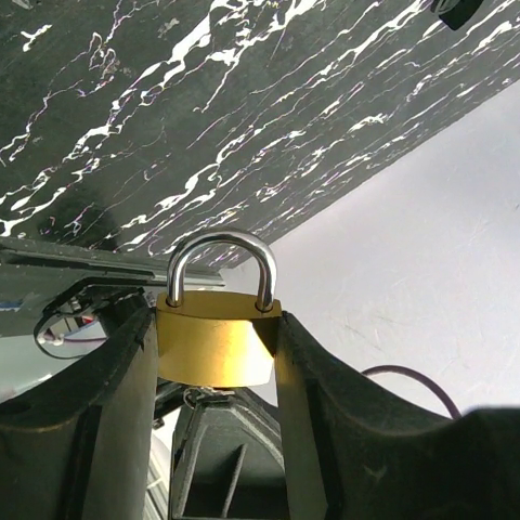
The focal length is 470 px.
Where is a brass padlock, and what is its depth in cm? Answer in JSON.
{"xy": [213, 325], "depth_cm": 13.6}
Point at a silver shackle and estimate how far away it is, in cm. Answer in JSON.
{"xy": [207, 237], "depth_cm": 13.3}
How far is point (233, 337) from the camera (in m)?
0.138
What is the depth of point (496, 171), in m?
0.687
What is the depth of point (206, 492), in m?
0.219
